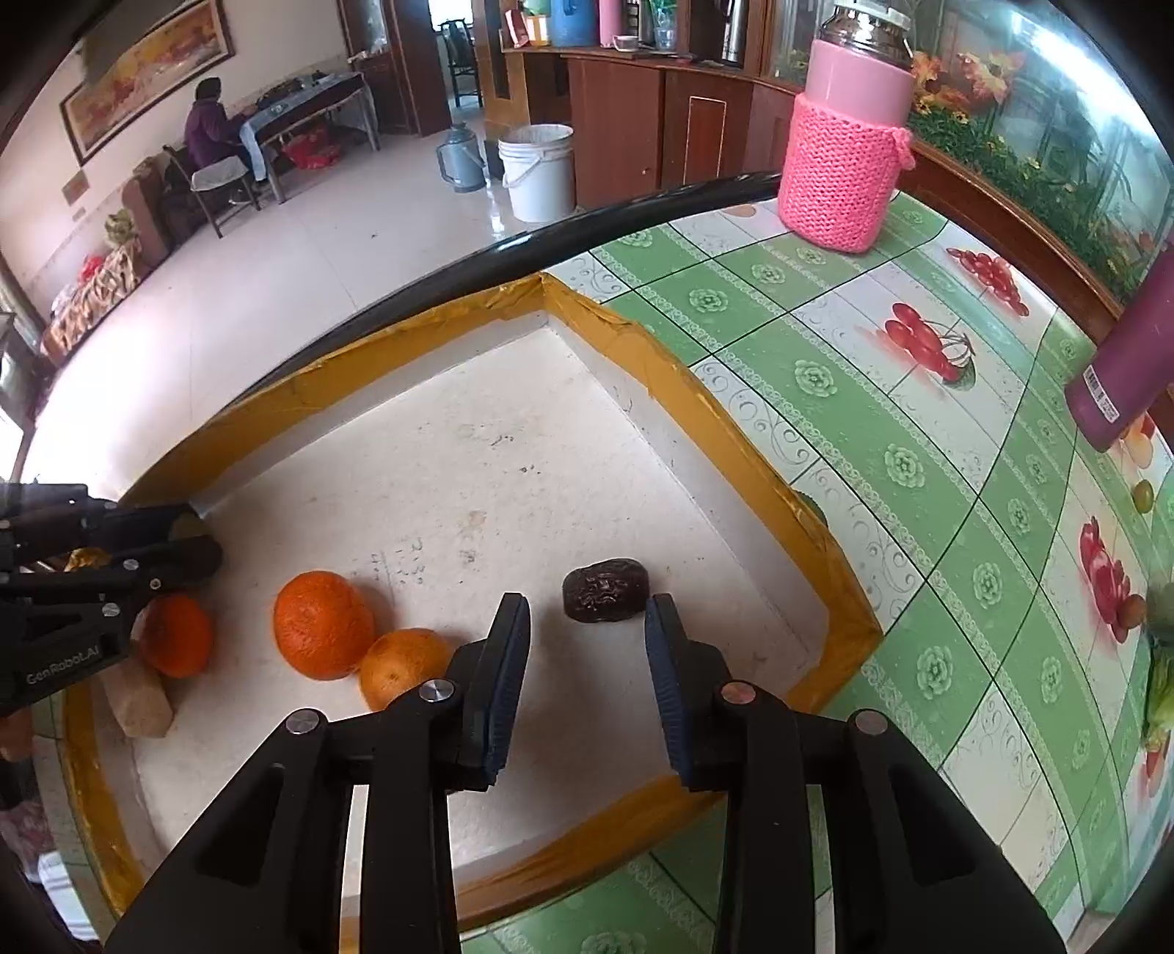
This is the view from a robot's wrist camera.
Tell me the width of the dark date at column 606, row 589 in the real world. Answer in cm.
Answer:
2 cm
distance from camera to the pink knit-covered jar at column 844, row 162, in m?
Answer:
0.18 m
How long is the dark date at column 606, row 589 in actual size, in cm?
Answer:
3 cm
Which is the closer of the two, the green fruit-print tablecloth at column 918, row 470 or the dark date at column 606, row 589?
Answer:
The dark date
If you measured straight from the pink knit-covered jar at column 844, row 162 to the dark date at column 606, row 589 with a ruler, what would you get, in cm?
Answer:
27 cm
